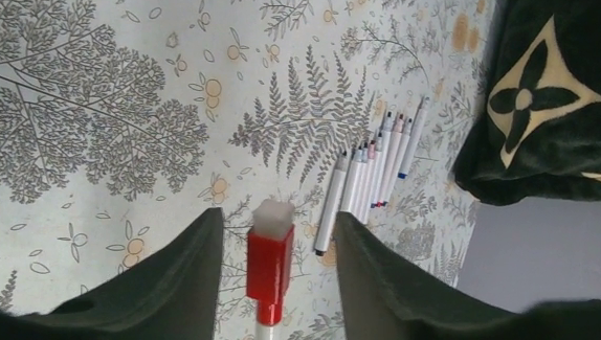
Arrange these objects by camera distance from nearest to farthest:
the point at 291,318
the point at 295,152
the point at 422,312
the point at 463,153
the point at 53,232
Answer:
1. the point at 422,312
2. the point at 53,232
3. the point at 295,152
4. the point at 291,318
5. the point at 463,153

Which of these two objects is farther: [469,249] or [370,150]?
[469,249]

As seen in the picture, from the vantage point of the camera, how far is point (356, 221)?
0.424 feet

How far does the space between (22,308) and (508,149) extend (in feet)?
1.722

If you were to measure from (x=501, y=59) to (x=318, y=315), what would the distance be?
0.377 meters

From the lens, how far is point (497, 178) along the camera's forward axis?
581 millimetres

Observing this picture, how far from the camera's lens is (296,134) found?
0.318 meters

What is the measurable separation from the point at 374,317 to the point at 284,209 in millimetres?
63

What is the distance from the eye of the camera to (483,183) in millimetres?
588

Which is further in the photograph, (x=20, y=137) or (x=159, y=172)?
(x=159, y=172)

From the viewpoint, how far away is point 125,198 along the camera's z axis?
22.6cm

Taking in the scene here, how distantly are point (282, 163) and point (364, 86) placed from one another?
106 mm

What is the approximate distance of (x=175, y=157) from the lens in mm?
244

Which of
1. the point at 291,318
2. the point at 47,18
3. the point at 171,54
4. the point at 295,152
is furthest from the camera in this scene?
the point at 291,318

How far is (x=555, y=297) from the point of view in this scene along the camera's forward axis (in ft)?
2.186

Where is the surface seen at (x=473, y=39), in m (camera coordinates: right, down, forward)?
(0.197, -0.149, 0.513)

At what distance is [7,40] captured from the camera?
0.170 metres

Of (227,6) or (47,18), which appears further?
(227,6)

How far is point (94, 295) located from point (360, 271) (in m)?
0.051

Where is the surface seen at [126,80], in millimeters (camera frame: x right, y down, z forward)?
(-83, -43, 211)

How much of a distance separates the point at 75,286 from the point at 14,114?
8.9 centimetres

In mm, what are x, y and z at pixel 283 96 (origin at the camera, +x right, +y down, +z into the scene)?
(-12, -48, 297)

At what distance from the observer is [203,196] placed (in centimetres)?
26.6
